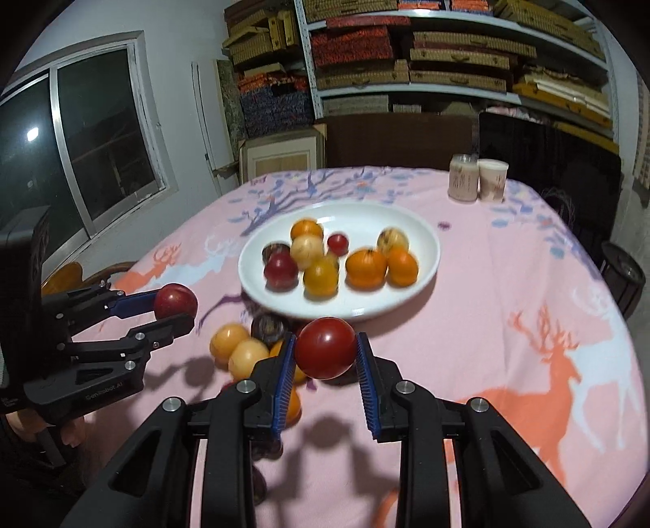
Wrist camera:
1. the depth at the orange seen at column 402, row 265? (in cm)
26.1 cm
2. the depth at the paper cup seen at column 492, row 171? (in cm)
38.8 cm
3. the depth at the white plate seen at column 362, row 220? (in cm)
39.5 cm
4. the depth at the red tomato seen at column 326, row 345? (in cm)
10.7 cm
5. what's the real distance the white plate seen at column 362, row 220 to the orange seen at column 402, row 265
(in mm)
157 mm
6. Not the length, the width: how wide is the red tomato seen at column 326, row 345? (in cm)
2.8 cm
